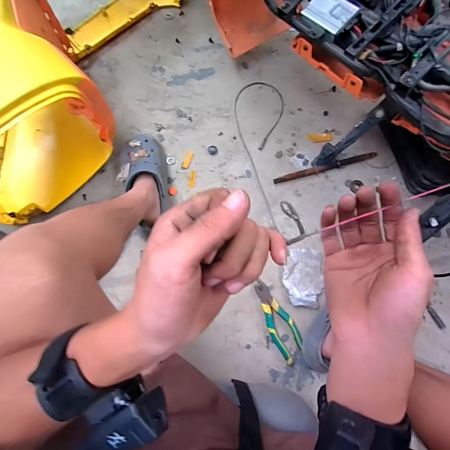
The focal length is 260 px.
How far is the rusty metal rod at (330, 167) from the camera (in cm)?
69.1
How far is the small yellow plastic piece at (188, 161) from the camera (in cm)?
70.3
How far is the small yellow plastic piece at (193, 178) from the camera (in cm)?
68.2
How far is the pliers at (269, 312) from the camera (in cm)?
59.6
